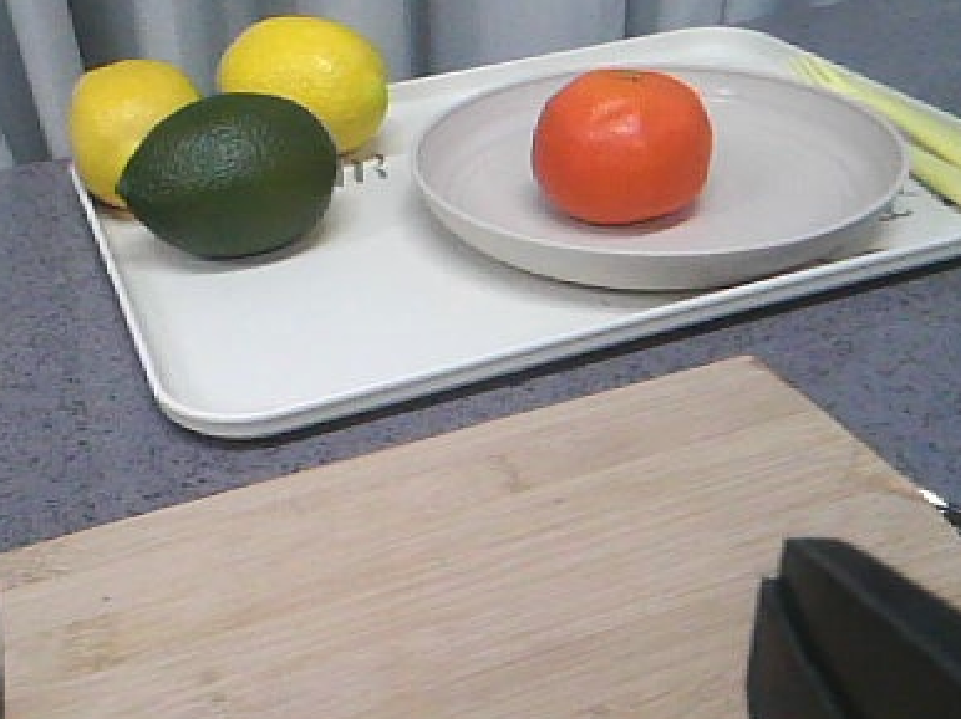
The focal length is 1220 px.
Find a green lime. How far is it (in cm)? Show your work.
Position in the image: (230, 180)
Opposite edges: (169, 242), (303, 108)
Size in pixels = √((303 − 169)² + (242 − 108)²) = 190 px
Real size ≈ 7.4 cm
Distance from the camera = focal length × real size ÷ size in pixels = 1220 × 7.4 ÷ 190 = 47.5 cm
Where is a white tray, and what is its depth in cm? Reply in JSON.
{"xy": [379, 312], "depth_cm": 45.8}
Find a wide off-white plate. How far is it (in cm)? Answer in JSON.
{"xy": [810, 167], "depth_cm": 53.1}
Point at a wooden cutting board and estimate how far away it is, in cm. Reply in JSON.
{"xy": [389, 717], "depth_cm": 27.6}
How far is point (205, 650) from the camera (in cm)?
29.7
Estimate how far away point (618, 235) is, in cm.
49.5
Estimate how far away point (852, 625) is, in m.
0.10
